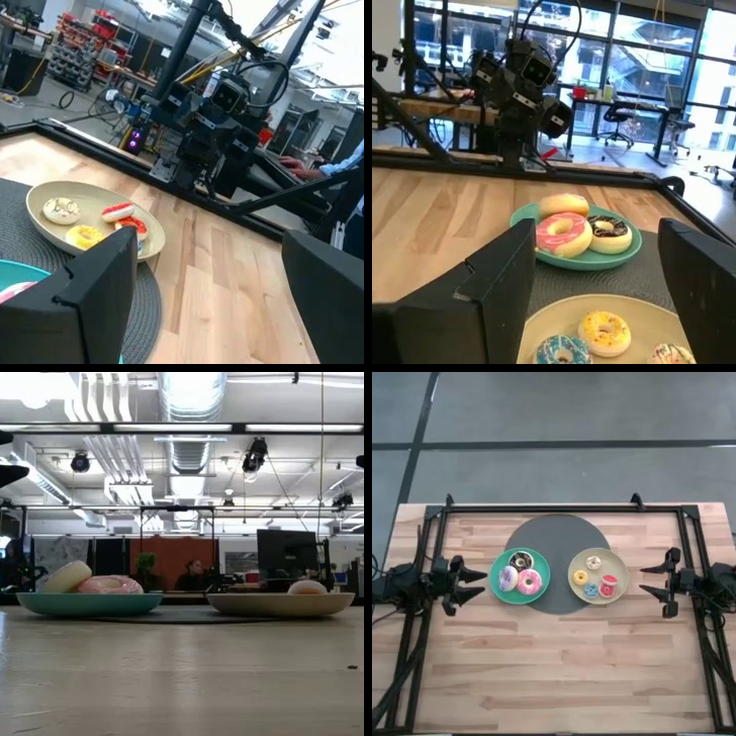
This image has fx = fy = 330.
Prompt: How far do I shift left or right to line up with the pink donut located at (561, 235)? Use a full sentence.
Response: The left/right gap between the gripper fingers and the pink donut located at (561, 235) measures 29 millimeters left.

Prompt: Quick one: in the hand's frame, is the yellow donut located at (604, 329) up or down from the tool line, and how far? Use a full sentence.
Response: For the arm to point straight at the yellow donut located at (604, 329), its up/down shift in the gripper's own frame is 186 millimeters down.

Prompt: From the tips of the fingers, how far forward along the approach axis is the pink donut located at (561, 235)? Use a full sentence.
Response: Counting only the direction the gripper points, the pink donut located at (561, 235) is ahead of the jaw tips by 302 millimeters.

